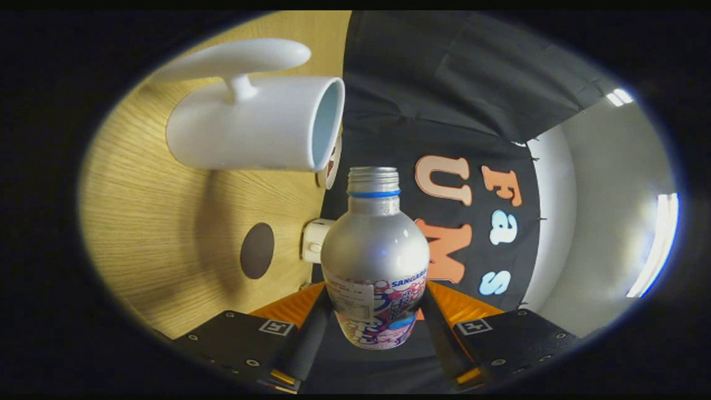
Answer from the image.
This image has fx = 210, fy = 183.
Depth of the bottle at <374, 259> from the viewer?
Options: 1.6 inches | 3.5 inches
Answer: 3.5 inches
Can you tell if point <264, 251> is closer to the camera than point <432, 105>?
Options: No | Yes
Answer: Yes
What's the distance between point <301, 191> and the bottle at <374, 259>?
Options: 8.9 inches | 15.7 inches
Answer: 15.7 inches
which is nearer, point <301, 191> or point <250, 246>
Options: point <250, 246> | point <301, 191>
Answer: point <250, 246>
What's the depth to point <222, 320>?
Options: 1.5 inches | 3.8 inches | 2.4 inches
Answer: 2.4 inches
